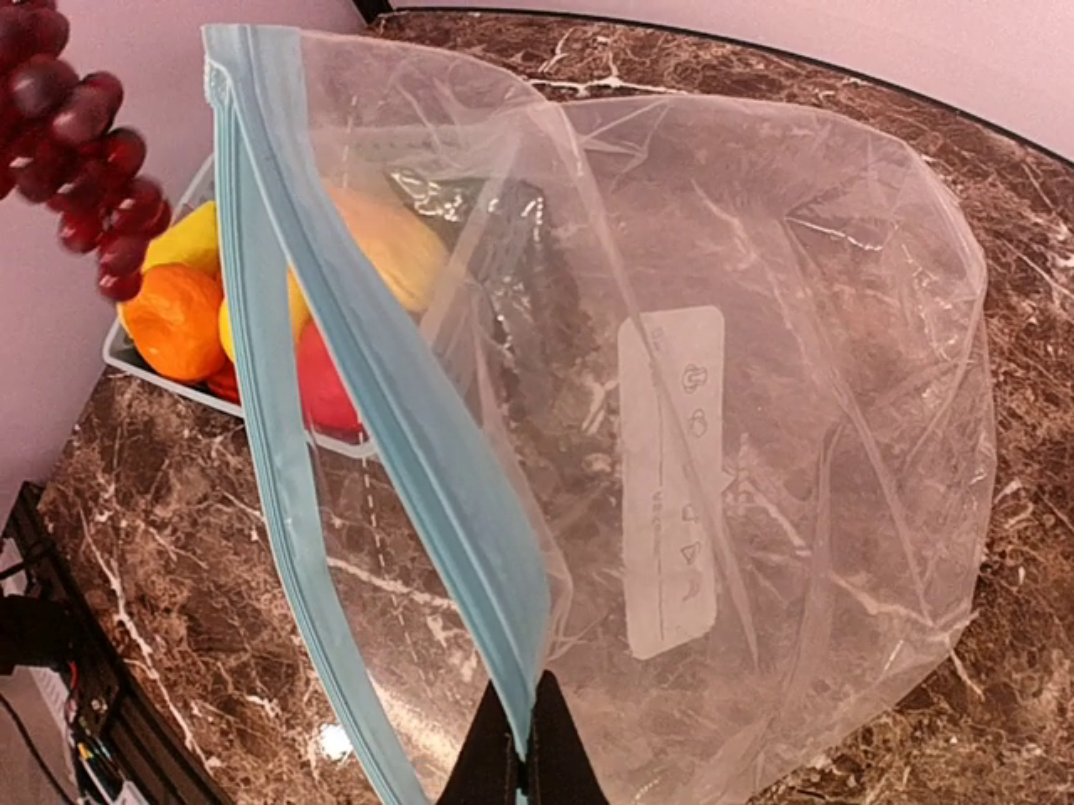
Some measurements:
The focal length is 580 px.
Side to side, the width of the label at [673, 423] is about 52mm.
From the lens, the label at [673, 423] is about 297mm away.
